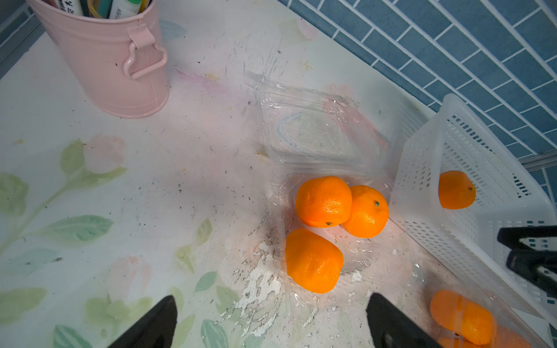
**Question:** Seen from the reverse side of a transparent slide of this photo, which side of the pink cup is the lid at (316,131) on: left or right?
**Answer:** left

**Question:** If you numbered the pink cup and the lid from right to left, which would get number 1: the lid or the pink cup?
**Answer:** the lid

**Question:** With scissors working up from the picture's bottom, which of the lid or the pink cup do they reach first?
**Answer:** the lid

